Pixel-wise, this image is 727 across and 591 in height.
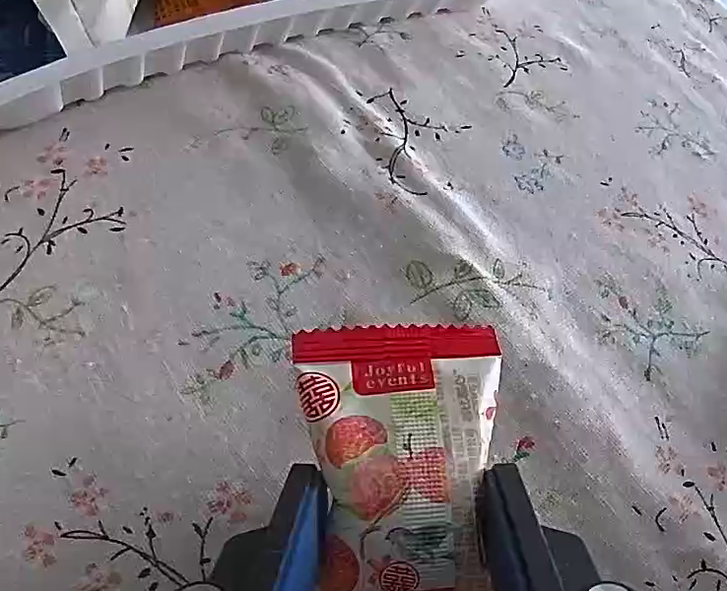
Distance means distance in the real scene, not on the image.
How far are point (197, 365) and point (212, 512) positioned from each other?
0.037 meters

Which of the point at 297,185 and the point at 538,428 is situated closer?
the point at 538,428

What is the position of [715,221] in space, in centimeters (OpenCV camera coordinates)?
(13.7, -3.1, 20.8)

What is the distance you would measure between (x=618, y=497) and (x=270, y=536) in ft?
0.302

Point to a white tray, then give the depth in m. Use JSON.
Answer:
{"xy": [265, 38], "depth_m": 0.218}

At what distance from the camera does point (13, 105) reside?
16.8 cm

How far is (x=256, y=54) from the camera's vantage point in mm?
218

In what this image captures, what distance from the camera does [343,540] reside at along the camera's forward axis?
11.0 cm

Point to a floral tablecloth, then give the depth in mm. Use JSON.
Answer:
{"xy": [127, 250], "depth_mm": 163}

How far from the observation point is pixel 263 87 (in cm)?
20.7

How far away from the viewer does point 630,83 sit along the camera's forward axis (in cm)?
25.3

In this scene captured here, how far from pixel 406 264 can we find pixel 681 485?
9.9cm

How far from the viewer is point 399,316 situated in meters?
0.161

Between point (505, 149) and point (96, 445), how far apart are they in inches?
6.44

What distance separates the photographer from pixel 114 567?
11.6 cm

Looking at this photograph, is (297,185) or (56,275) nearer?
(56,275)

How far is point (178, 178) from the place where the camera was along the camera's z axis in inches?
7.09

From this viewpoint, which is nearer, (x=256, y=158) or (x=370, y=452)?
(x=370, y=452)

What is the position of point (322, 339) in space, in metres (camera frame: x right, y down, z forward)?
(-0.009, 0.009, 0.128)
